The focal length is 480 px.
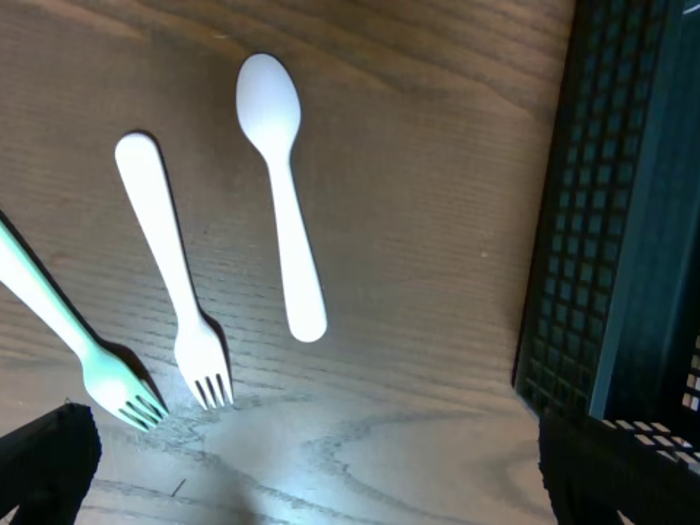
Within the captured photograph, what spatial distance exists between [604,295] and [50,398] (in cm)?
29.6

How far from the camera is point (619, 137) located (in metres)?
0.23

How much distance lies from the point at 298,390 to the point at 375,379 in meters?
0.05

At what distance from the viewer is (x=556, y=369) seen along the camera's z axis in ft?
0.86

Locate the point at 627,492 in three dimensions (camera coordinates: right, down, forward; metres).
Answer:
(0.040, 0.033, 0.072)

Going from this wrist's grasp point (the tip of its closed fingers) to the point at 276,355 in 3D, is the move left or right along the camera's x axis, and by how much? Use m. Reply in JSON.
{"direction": "left", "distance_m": 0.035}

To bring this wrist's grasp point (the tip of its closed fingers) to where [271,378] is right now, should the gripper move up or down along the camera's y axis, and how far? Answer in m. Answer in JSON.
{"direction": "down", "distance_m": 0.035}

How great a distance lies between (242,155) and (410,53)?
0.11 m

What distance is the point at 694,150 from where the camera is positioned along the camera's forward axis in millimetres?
303

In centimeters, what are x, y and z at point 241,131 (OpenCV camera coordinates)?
(-6.0, -7.2, 25.6)

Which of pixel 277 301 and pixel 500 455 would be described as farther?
pixel 500 455

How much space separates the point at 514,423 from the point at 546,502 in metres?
0.06

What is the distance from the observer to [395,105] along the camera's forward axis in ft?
0.89

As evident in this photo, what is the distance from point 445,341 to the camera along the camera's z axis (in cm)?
29.6

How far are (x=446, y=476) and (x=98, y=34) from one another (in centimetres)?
32.9

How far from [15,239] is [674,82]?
1.272 feet

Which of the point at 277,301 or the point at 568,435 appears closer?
the point at 568,435

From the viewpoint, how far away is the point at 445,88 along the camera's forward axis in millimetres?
275

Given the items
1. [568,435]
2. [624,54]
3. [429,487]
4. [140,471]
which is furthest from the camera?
[429,487]

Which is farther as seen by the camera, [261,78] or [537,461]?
[537,461]

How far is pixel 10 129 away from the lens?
233mm

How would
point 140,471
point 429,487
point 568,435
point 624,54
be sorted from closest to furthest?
1. point 568,435
2. point 624,54
3. point 140,471
4. point 429,487

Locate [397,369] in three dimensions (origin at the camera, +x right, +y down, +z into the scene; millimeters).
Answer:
(28, 65, 293)

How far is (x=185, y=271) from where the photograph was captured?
25.9cm

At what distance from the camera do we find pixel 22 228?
240 millimetres

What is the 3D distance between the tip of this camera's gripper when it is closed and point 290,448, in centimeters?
20.9

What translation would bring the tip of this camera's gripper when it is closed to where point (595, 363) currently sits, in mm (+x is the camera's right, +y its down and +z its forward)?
(120, 12, 130)
